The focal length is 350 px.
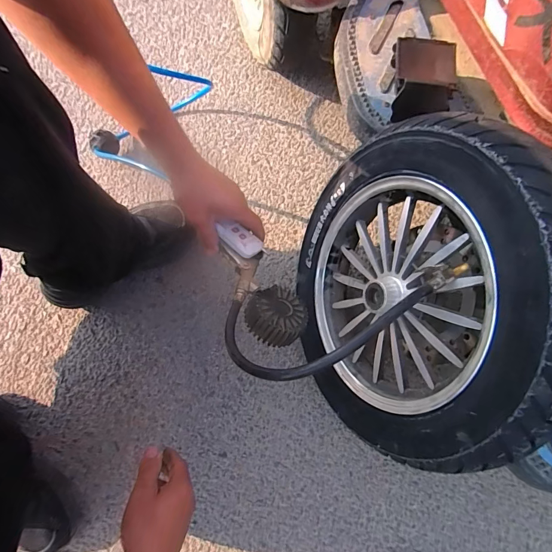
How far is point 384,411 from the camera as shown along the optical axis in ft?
1.298

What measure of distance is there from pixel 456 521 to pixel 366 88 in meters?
0.647

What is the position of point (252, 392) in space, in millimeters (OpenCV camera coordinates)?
(-39, 196, 564)

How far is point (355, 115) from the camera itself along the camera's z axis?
18.58 inches

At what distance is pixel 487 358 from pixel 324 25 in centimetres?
75.8

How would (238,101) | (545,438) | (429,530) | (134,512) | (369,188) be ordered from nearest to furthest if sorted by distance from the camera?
(545,438), (134,512), (369,188), (429,530), (238,101)

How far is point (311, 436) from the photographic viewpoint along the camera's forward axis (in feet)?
1.787

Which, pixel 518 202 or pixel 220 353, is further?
pixel 220 353

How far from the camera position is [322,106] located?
2.328ft

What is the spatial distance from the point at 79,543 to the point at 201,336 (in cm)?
35.4

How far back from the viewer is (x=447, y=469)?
324mm

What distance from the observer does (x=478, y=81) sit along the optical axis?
18.95 inches

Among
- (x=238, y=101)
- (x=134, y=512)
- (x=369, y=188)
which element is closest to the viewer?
(x=134, y=512)

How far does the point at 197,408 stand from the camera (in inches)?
21.87

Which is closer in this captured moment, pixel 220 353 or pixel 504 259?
pixel 504 259

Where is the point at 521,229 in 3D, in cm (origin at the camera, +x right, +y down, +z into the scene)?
(19.1, -3.5, 26.8)

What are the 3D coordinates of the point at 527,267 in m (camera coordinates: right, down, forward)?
(0.193, -0.005, 0.264)

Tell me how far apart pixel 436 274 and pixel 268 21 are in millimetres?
471

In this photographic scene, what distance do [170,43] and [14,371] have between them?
2.249 ft

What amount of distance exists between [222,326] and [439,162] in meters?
0.406

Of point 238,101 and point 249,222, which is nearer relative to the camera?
point 249,222

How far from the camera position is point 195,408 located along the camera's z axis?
0.556 meters

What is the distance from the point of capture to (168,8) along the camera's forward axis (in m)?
0.781
